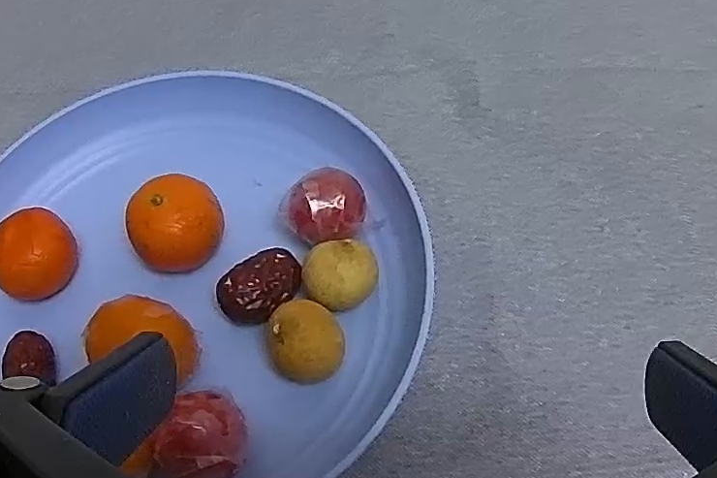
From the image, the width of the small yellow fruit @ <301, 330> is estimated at 2.6 centimetres.
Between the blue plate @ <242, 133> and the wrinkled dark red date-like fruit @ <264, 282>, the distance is 8.0 centimetres.
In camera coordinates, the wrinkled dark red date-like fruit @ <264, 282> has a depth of 25.2 centimetres.
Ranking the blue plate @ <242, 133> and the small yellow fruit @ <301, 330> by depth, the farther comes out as the blue plate.
